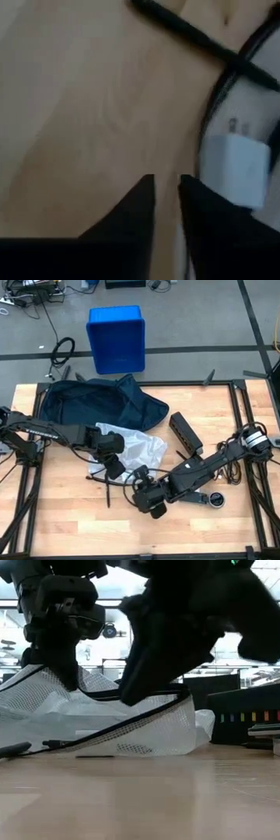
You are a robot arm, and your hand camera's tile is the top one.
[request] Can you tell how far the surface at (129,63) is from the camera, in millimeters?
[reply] 171
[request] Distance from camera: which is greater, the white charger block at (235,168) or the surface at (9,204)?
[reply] white charger block at (235,168)
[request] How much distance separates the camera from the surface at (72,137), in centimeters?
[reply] 15.2
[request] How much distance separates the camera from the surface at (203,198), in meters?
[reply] 0.078
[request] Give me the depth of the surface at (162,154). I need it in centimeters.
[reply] 17.4
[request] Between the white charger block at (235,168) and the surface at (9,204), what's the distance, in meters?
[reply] 0.152
